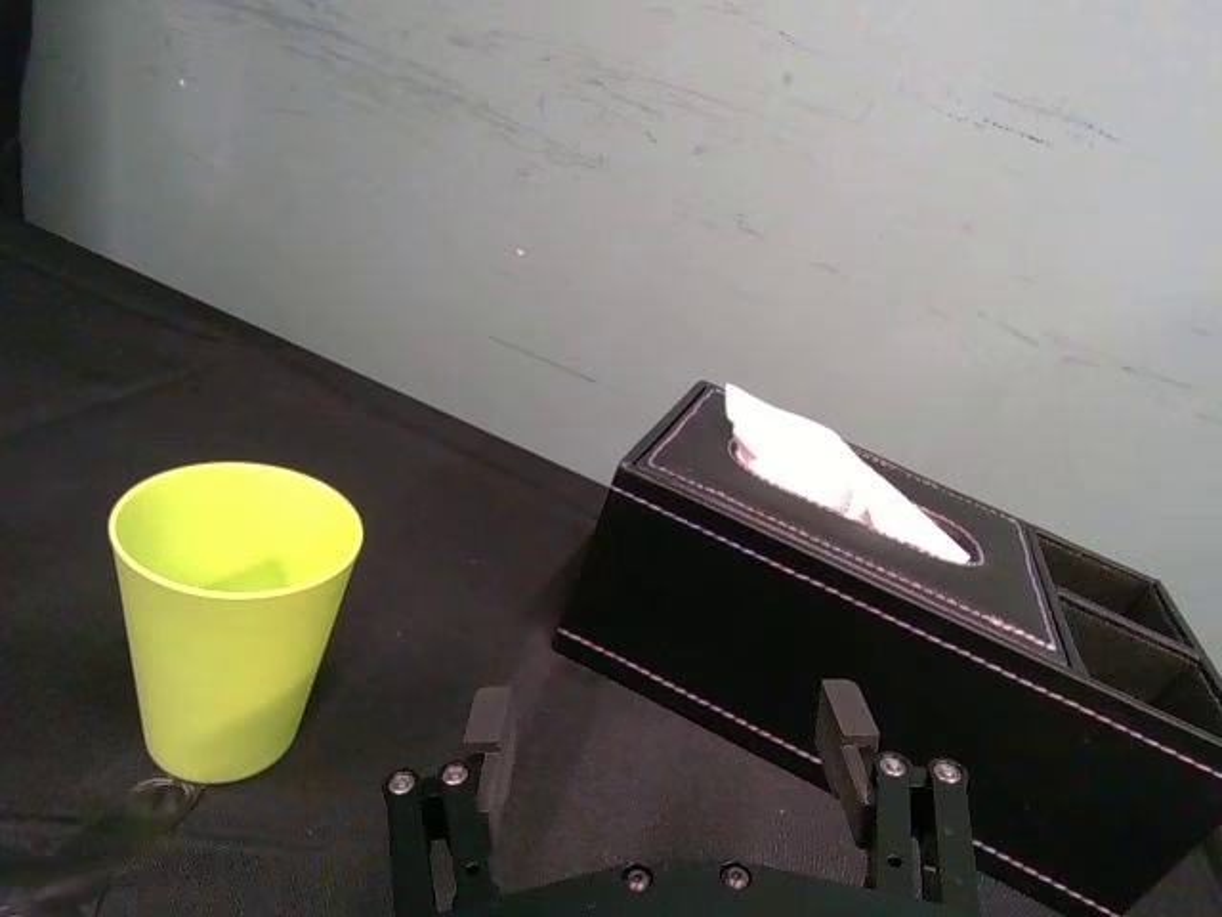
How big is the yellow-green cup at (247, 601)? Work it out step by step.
True size ≈ 9.4 cm
Opposite edges: (224, 463), (274, 761)
Size in the image = sqrt((274 - 224)^2 + (761 - 463)^2) = 302 px
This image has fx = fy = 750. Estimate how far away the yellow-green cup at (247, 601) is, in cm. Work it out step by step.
Distance from the camera = focal length * true size / size in the image = 750 * 9.4 / 302 = 23.3 cm
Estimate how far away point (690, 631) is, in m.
0.296
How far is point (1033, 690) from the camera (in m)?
0.253
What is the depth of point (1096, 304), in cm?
55.6
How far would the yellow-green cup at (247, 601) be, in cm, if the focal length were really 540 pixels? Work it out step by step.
Distance from the camera = focal length * true size / size in the image = 540 * 9.4 / 302 = 16.8 cm
